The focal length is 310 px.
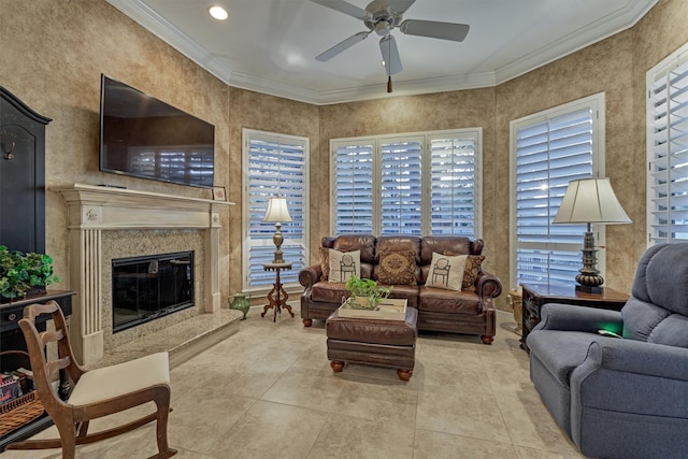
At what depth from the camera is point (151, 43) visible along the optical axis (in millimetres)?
3139

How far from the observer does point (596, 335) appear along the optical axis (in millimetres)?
2135

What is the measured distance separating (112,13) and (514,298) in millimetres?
4915

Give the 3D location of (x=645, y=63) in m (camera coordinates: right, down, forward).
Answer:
(2.72, -1.49, 2.80)

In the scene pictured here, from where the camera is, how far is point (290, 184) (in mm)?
4703

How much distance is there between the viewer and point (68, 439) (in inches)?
54.9

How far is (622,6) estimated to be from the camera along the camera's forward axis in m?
2.88

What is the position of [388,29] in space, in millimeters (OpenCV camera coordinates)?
(378, -1695, 2631)

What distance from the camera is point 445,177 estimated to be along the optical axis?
4406 mm

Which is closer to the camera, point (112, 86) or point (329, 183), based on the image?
point (112, 86)

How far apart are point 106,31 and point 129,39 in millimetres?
230

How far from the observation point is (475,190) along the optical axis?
430 cm

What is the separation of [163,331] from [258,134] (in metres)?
2.81

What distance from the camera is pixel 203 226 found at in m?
3.67

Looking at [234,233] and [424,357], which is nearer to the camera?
[424,357]

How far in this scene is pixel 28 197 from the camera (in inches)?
84.0

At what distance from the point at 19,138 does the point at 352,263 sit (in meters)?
3.15

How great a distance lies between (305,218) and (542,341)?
3467 mm

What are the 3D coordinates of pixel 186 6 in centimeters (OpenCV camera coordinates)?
(-148, -209, 292)

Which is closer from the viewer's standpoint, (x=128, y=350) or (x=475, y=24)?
(x=128, y=350)

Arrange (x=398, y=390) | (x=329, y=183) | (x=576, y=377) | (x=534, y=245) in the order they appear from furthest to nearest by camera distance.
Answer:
(x=329, y=183)
(x=534, y=245)
(x=398, y=390)
(x=576, y=377)

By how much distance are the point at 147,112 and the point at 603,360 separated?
3814 millimetres

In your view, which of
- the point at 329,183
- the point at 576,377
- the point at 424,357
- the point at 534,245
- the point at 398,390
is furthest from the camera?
the point at 329,183
